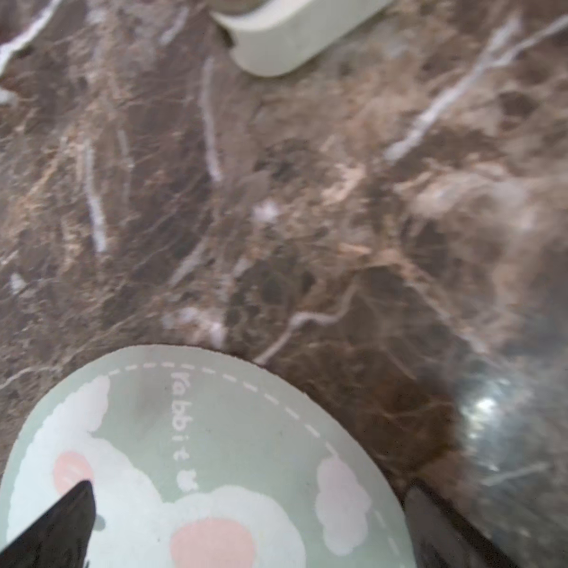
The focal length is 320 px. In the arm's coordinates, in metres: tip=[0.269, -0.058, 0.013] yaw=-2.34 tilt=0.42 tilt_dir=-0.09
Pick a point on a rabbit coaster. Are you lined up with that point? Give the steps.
Rabbit coaster: pixel (189, 443)
Going straight down, the gripper lands at: (255, 449)
Offset right in the image ≈ -0.023 m
Offset up in the image ≈ -0.002 m
Image right, in the arm's axes = (cos(yaw), sin(yaw)) = (cos(-2.34), sin(-2.34)) = (-0.696, -0.718)
Image up, in the arm's axes = (-sin(yaw), cos(yaw)) = (0.718, -0.696)
Move = offset right · image right + offset up · image up = -0.023 · (-0.696, -0.718) + (-0.002) · (0.718, -0.696) = (0.015, 0.018) m
Target = tip + move = (0.269, -0.058) + (0.015, 0.018) = (0.284, -0.040) m
Length of the move = √(0.015² + 0.018²) = 0.023 m
Lined up (within 0.02 m)? 0.023 ≥ 0.02, so no
